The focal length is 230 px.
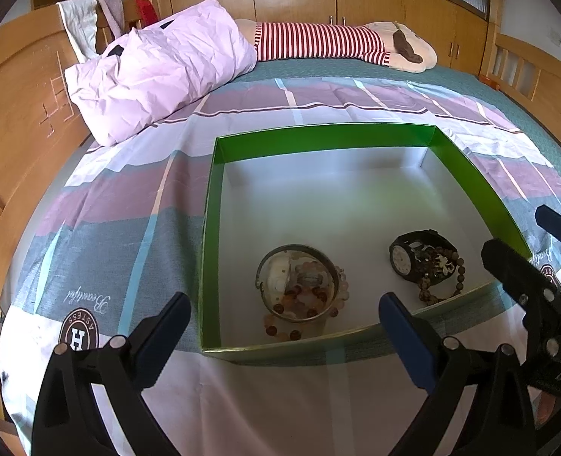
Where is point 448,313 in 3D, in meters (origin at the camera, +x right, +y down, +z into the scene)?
(0.157, 0.080, 0.167)

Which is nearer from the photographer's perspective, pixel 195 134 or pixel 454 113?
pixel 195 134

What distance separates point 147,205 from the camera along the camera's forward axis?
27.6cm

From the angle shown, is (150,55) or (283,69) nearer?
(150,55)

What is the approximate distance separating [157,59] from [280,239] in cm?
50.0

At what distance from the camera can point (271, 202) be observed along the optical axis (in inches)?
10.35

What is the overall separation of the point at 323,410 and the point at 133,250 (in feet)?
0.832

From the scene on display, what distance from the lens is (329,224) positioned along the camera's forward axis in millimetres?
240

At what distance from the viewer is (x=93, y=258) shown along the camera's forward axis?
0.229m

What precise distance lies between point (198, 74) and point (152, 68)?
0.117 m

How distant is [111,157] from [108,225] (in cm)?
20.5

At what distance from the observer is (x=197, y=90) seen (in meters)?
0.470

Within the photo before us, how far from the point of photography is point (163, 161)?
336 mm

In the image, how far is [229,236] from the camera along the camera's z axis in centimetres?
23.5

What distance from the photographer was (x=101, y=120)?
1.165 ft

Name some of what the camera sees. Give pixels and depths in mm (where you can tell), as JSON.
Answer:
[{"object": "metal bangle", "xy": [297, 285]}, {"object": "shallow green box", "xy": [210, 252], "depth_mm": 157}, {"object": "black wristwatch", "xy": [409, 254], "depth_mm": 176}, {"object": "pale beaded bracelet", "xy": [307, 309]}, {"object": "dark bead strand", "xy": [441, 286]}]

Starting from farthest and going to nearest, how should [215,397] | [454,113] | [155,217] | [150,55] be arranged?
[454,113], [150,55], [155,217], [215,397]

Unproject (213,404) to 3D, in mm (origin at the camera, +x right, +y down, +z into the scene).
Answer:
(-54, 139, 140)
